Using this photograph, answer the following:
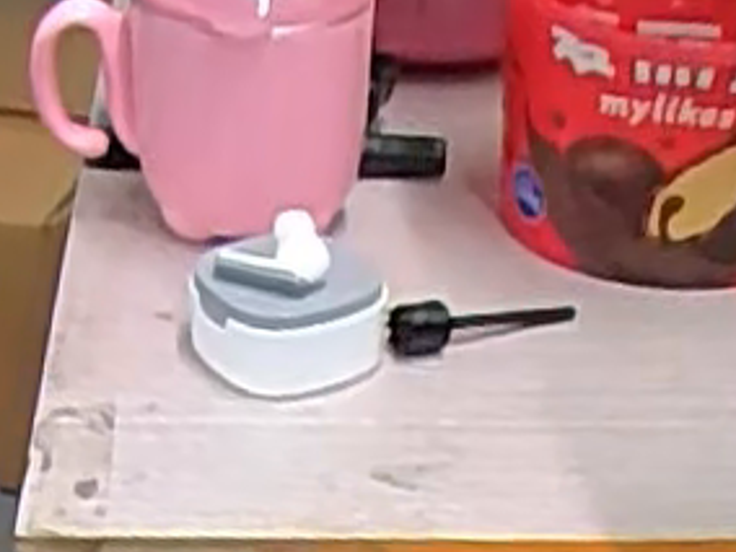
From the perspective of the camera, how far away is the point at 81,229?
1.900ft

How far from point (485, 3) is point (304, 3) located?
0.159m

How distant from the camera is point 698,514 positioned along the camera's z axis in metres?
0.446

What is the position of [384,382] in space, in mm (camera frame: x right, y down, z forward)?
(5, 31, 499)

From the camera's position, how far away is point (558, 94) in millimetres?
542

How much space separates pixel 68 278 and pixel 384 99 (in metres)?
0.169

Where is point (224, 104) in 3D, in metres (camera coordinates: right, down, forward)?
(-0.046, -0.055, 0.547)

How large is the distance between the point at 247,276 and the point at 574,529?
0.119m

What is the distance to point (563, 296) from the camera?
55.0 centimetres

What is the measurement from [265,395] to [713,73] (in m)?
0.164

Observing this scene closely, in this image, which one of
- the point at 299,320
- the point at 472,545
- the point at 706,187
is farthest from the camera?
the point at 706,187

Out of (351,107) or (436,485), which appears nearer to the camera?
(436,485)

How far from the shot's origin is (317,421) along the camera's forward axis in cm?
48.4

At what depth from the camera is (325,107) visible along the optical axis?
0.539m

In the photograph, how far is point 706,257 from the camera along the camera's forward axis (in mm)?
555

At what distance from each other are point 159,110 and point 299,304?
11.7 cm

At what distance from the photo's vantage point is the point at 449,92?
689mm

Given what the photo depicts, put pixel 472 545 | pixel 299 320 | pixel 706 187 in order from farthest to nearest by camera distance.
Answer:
pixel 706 187
pixel 299 320
pixel 472 545

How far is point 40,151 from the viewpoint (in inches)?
59.48

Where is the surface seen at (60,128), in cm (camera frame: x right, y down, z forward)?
(-10.5, -5.1, 57.7)

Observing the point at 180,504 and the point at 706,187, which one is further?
the point at 706,187
